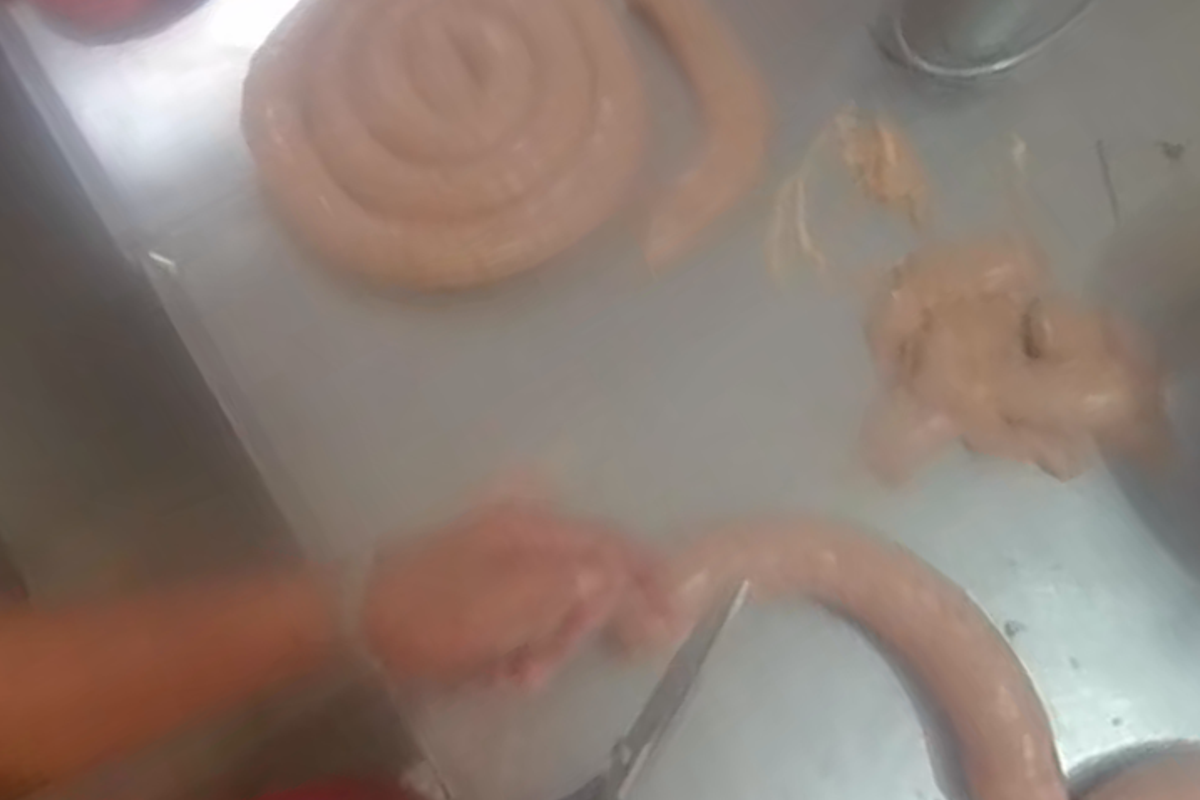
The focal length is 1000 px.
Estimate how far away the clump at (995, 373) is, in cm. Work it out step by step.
Edge pixels: (869, 421), (1159, 419)
Real size ≈ 17.0 cm
Apparent size = sqrt((1159 - 869)^2 + (421 - 419)^2) = 290 px
Distance = focal length * real size / apparent size = 1000 * 17.0 / 290 = 58.6 cm
